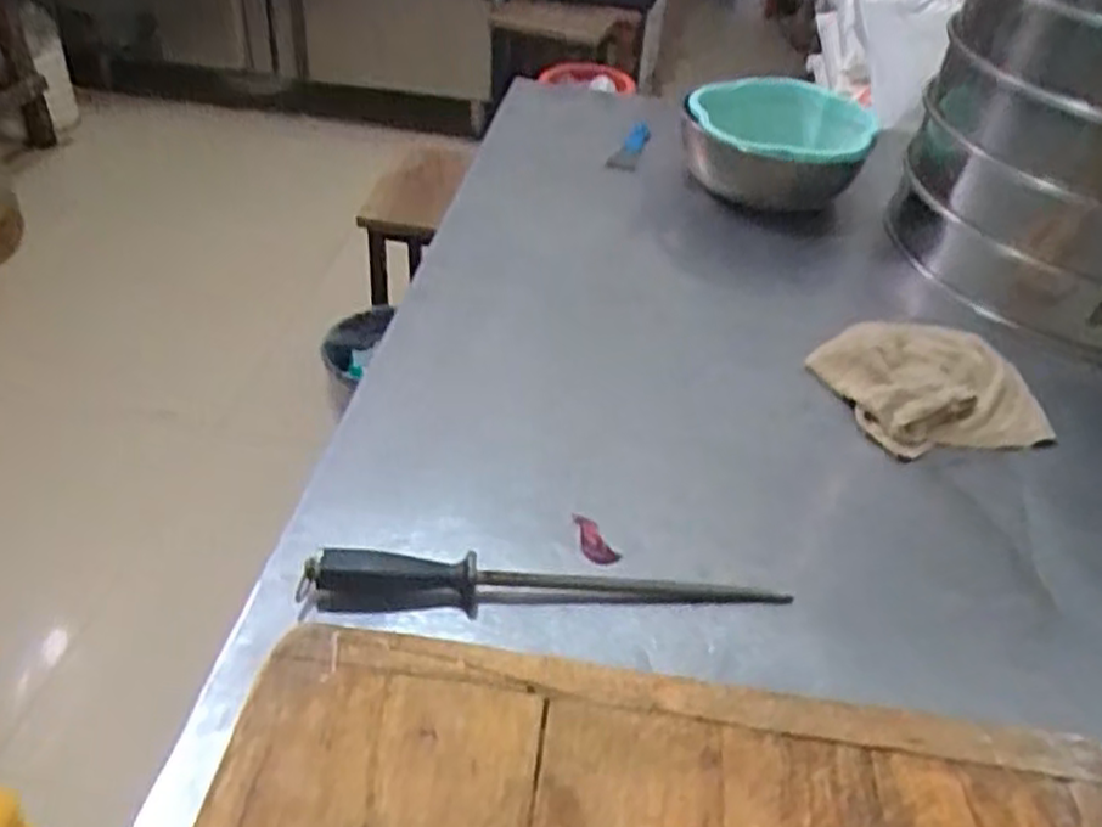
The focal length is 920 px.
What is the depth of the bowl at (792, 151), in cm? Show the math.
Edges: (681, 138), (877, 138)
Real span ~ 28.3 cm
Span in the image = 877 - 681 = 196 px
Depth = focal length * real span / span in the image = 920 * 28.3 / 196 = 132.8 cm
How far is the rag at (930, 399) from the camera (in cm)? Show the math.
Edges: (805, 359), (1055, 438)
Real span ~ 28.1 cm
Span in the image = sqrt((1055 - 805)**2 + (438 - 359)**2) = 262 px
Depth = focal length * real span / span in the image = 920 * 28.1 / 262 = 98.7 cm
